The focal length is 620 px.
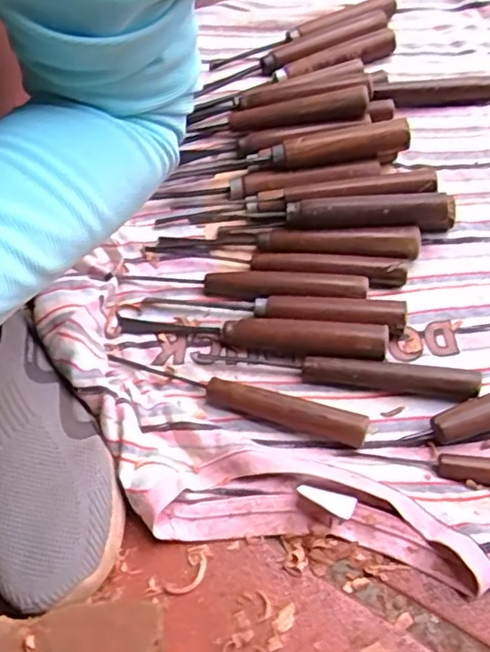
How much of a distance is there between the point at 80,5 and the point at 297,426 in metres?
0.252

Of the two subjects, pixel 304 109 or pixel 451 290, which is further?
pixel 304 109

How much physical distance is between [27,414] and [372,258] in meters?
0.244

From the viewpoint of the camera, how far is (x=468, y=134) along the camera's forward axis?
52.5 centimetres

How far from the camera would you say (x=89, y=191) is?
0.818 feet

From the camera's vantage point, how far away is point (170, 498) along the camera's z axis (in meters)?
0.350

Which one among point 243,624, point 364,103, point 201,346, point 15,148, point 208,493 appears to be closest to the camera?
point 15,148

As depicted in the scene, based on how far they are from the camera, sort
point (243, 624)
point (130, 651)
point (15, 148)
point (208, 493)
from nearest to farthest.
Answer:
1. point (15, 148)
2. point (130, 651)
3. point (243, 624)
4. point (208, 493)

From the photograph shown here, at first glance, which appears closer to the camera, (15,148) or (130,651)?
(15,148)

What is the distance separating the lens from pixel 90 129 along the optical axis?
255mm

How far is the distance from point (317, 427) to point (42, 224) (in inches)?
8.33

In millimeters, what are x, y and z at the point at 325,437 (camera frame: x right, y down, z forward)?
(49, 68, 376)

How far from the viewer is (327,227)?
43.8cm

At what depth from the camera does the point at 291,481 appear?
0.364 meters

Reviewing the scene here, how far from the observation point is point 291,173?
0.471m

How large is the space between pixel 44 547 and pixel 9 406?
7.8 cm

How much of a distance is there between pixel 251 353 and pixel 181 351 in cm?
4.6

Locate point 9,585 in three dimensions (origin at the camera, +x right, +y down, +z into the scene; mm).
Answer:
(-121, 134, 320)

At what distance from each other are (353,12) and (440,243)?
0.910ft

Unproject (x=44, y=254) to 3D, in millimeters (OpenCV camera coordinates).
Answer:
(-75, -27, 236)

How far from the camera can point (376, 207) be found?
0.428 meters

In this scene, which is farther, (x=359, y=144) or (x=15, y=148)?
(x=359, y=144)

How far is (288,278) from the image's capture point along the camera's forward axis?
433mm
